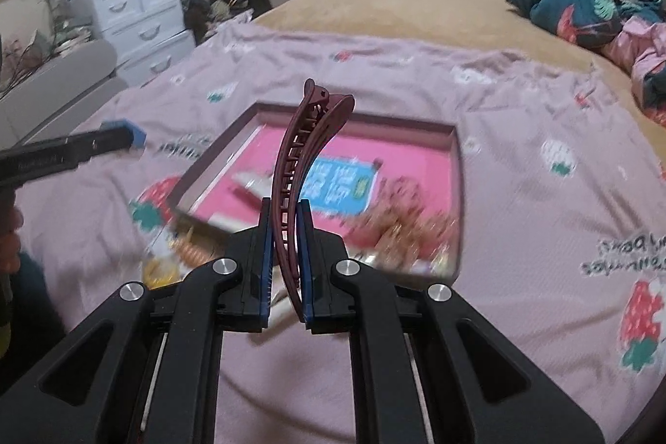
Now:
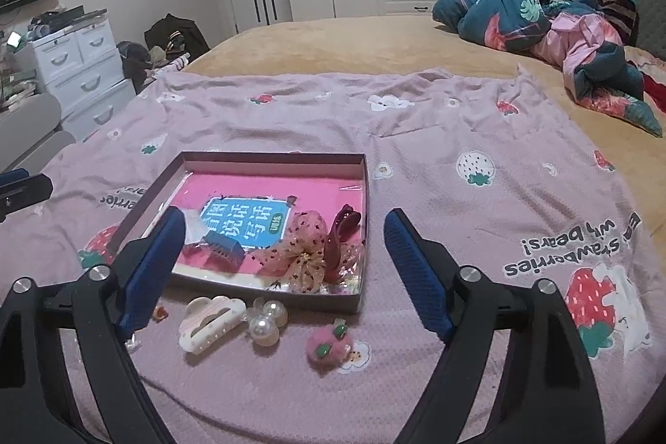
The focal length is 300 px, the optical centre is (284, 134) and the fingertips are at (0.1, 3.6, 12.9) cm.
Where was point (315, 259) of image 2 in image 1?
[408, 232]
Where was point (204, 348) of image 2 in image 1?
[274, 325]
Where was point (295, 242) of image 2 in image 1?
[389, 210]
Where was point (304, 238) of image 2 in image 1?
[398, 207]
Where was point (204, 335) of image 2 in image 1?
[279, 312]
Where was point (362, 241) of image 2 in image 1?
[454, 217]
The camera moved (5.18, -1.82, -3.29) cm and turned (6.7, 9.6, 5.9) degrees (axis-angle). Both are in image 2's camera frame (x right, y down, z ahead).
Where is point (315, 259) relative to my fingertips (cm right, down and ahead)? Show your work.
Same point in image 1: (408, 232)
Lens distortion: too large to triangulate
Depth by eye ≈ 29.4 cm
Right of the camera ≈ 3.2 cm
Down from the camera ≈ 13.1 cm
Offset = (right, down, depth) − fingertips = (3.2, 13.1, 29.4) − (0.1, 3.6, 12.9) = (3.1, 9.5, 16.5) cm
Between the fingers? no
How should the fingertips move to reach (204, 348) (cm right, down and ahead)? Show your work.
Same point in image 1: (274, 325)
Lens distortion: too large to triangulate
Depth by eye ≈ 22.4 cm
Right of the camera ≈ -7.6 cm
Down from the camera ≈ 20.3 cm
Offset = (right, down, depth) − fingertips = (-7.6, 20.3, 22.4) − (0.1, 3.6, 12.9) = (-7.7, 16.7, 9.5) cm
Between the fingers? no
